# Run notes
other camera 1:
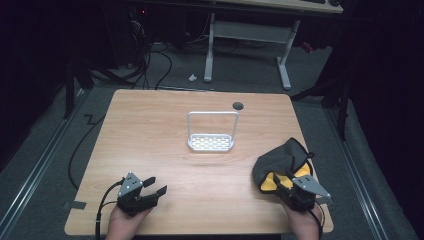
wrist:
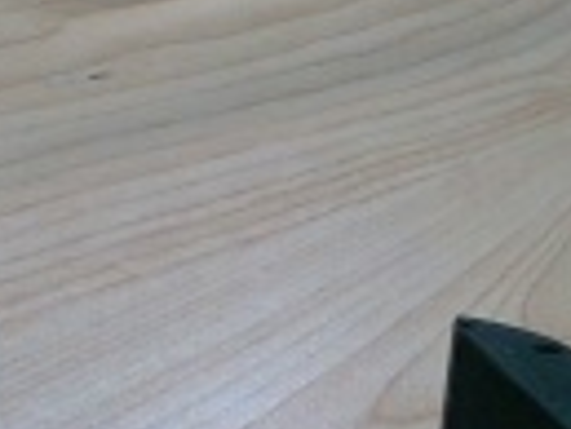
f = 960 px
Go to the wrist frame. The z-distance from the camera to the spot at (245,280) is 8 in.
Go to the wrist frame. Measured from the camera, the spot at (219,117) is 9 in away.
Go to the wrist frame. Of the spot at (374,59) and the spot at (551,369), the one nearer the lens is the spot at (551,369).
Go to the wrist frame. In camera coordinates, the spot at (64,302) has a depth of 7 in.
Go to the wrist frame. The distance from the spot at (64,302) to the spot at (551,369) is 4 in.
